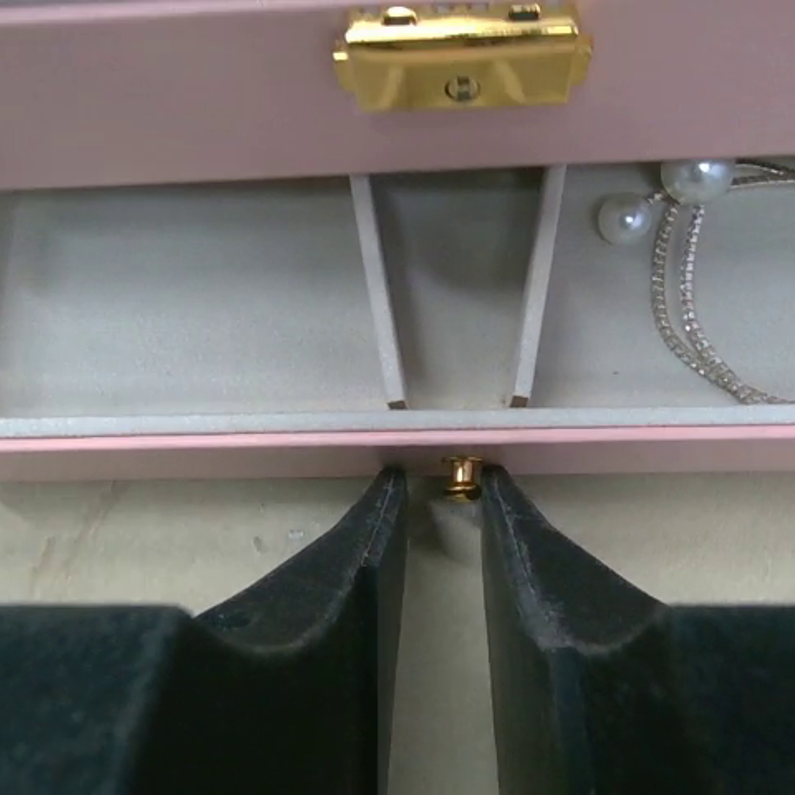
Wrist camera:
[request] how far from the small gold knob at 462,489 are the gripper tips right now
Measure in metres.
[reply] Approximately 0.011 m.
